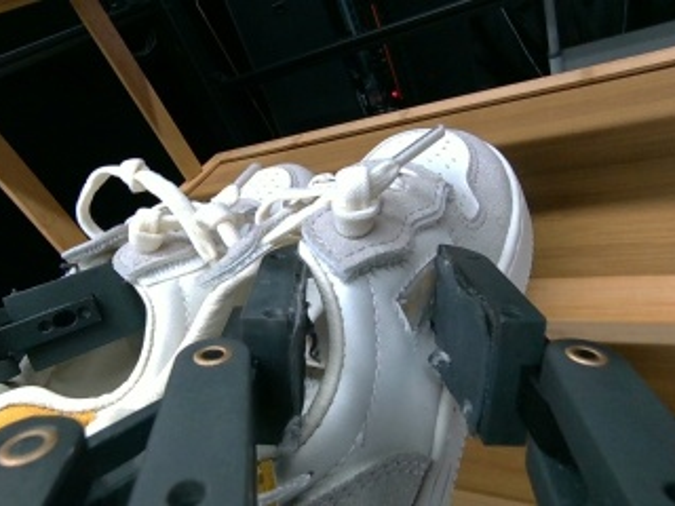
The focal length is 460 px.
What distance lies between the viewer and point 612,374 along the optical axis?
65 millimetres

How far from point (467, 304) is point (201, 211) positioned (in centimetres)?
9.8

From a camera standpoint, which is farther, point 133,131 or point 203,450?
point 133,131

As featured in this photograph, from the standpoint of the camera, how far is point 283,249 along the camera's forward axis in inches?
4.15

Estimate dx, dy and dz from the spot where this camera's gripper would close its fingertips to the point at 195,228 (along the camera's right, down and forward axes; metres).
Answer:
(-0.052, -0.014, 0.030)

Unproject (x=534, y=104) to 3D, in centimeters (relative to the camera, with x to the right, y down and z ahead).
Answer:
(12.6, -9.5, 29.4)

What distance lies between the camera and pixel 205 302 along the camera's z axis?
127 mm

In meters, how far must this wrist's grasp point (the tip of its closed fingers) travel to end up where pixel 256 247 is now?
0.035

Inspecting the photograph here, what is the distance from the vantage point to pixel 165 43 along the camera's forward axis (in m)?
1.365

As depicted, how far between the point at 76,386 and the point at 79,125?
1.232 meters

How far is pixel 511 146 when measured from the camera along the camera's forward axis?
263mm

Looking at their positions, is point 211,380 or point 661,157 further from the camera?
point 661,157

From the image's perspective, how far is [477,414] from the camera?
0.078m

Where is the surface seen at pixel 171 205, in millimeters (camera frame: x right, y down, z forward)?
(-54, -15, 148)

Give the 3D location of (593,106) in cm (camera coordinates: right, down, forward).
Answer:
(14.7, -8.4, 26.3)

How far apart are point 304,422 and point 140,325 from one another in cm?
8.4

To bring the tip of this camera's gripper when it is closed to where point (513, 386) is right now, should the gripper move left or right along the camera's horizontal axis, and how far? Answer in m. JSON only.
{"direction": "right", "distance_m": 0.021}

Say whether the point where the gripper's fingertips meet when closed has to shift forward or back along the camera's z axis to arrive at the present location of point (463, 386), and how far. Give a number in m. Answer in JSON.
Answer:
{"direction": "back", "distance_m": 0.028}

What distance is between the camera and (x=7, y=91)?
1.027 metres

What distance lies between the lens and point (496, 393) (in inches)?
2.94

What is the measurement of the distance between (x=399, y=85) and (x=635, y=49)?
907 millimetres

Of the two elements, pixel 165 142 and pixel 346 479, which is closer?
pixel 346 479

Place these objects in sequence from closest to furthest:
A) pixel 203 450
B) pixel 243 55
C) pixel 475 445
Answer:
pixel 203 450 → pixel 475 445 → pixel 243 55

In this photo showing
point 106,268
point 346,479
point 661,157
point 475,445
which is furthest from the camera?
point 475,445

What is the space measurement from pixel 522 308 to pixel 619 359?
0.015m

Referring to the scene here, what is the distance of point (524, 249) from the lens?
5.40 inches

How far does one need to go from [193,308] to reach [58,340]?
3.7 centimetres
